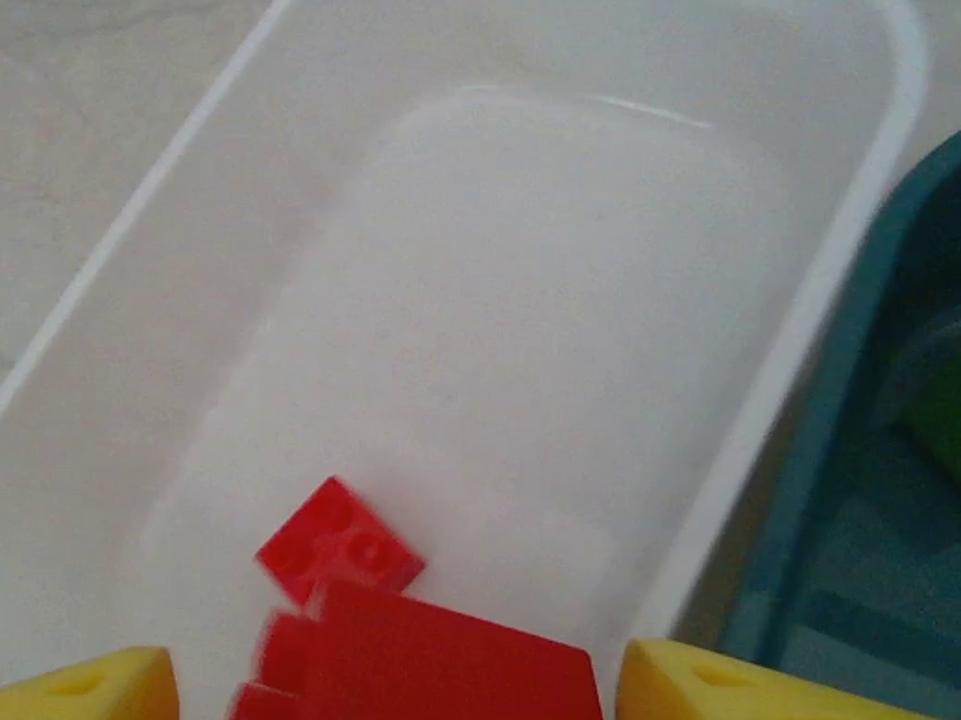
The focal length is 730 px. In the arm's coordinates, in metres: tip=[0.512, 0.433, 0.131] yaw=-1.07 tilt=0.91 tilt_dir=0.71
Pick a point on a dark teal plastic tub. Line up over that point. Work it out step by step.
Dark teal plastic tub: pixel (862, 591)
Where the gripper would land: (394, 682)
Error right in the image ≈ 0.087 m
Error up in the image ≈ 0.023 m
Image right, in the arm's axes = (cos(yaw), sin(yaw)) = (cos(-1.07), sin(-1.07)) = (0.480, -0.877)
Image up, in the arm's axes = (-sin(yaw), cos(yaw)) = (0.877, 0.480)
Move = error right × image right + error up × image up = 0.087 × (0.480, -0.877) + 0.023 × (0.877, 0.480) = (0.062, -0.065) m
Goal = tip + move = (0.512, 0.433) + (0.062, -0.065) = (0.574, 0.368) m
Length of the move = √(0.062² + (-0.065)²) = 0.090 m
Lined up before the move (within 0.02 m)? 0.090 ≥ 0.02, so no
